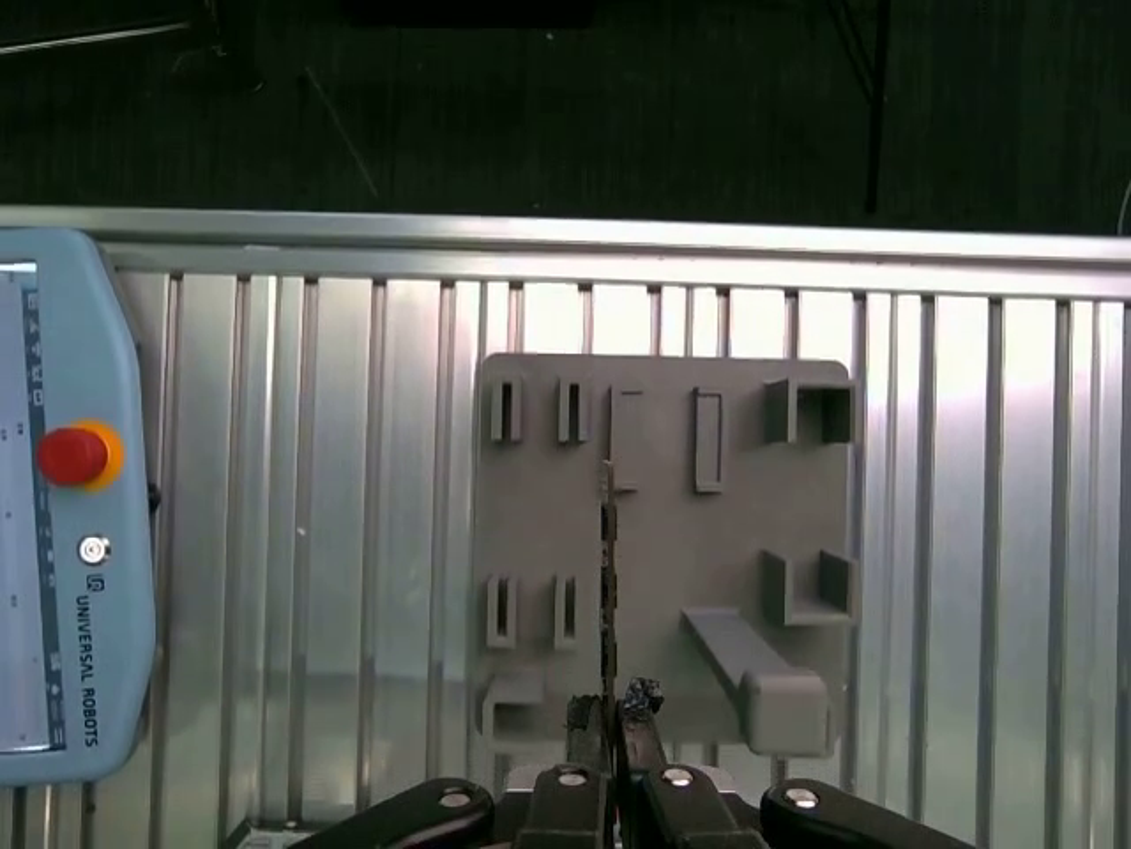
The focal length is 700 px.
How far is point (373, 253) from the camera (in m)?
0.403
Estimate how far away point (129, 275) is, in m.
0.400
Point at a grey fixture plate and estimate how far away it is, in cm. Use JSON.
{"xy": [663, 529], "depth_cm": 39.4}
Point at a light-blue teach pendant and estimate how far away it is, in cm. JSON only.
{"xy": [64, 529], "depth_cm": 36.5}
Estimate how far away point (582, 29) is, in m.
1.219
